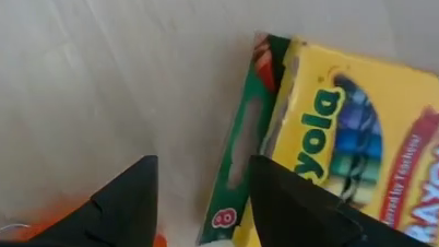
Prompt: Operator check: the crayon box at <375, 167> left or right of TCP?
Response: Right

